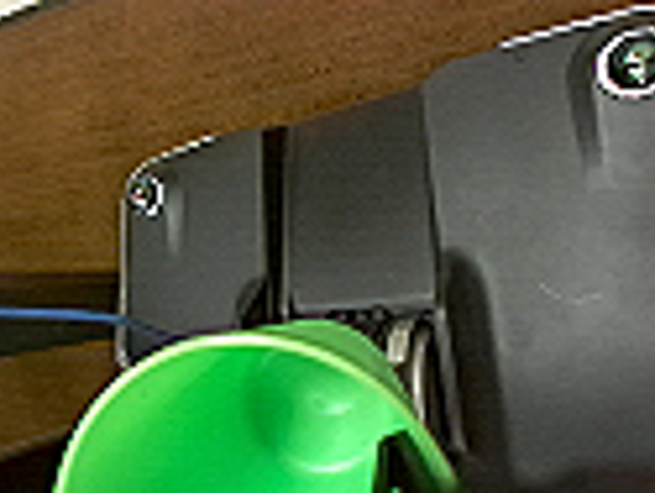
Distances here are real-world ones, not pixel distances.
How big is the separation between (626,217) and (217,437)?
0.34 m

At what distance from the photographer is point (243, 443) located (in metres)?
0.17

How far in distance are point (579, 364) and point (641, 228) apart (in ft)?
0.38

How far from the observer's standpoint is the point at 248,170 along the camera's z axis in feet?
1.81

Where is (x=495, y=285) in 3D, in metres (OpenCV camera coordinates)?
(0.140, 0.033, 0.389)

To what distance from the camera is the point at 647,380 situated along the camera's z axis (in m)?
0.34

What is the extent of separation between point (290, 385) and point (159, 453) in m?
0.05

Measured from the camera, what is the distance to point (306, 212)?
0.55 metres

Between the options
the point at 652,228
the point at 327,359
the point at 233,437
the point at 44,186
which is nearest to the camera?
the point at 327,359

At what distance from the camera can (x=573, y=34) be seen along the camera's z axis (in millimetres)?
394

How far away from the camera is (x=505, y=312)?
0.38m

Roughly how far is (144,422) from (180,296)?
447mm

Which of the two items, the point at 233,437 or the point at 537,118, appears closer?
the point at 233,437

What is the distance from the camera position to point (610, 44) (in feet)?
1.22

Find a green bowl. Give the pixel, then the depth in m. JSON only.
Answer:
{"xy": [248, 411], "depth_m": 0.178}

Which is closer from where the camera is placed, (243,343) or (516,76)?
(243,343)

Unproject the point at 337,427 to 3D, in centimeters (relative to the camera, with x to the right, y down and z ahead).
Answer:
(0.4, 6.7, 17.6)

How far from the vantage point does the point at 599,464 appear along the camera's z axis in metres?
0.34
